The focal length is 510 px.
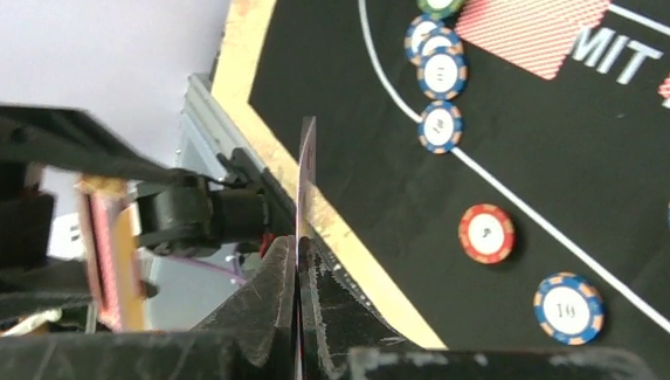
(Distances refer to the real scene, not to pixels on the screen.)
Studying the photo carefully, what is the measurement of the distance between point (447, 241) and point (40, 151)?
0.282m

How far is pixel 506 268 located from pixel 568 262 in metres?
0.044

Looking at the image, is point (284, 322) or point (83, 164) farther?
point (83, 164)

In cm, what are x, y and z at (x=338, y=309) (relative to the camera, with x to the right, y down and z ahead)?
(0.0, 2.1, 9.0)

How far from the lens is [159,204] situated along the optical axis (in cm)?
49.8

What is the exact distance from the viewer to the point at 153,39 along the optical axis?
705 millimetres

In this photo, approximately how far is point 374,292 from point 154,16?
19.36 inches

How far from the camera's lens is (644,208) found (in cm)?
28.2

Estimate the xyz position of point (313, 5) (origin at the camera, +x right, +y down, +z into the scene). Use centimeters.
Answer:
(-2.2, -18.8, 51.3)

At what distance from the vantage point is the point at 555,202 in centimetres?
32.2

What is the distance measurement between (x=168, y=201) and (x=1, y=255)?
246mm

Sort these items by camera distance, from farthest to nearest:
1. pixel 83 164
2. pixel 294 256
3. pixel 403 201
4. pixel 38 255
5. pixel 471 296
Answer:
pixel 403 201, pixel 471 296, pixel 38 255, pixel 83 164, pixel 294 256

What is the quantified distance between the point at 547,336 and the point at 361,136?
225 mm

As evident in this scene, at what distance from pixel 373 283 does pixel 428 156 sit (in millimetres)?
131

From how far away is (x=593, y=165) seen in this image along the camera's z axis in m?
0.303

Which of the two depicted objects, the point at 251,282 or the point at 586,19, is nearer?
the point at 251,282

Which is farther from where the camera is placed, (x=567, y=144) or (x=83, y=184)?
(x=567, y=144)

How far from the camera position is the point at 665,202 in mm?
274

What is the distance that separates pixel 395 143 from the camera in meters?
0.432

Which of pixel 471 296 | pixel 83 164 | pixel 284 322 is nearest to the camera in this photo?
pixel 284 322

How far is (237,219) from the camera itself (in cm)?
55.2

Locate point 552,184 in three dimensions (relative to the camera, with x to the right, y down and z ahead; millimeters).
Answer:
(135, -4, 323)

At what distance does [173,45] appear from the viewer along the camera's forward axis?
72.7cm
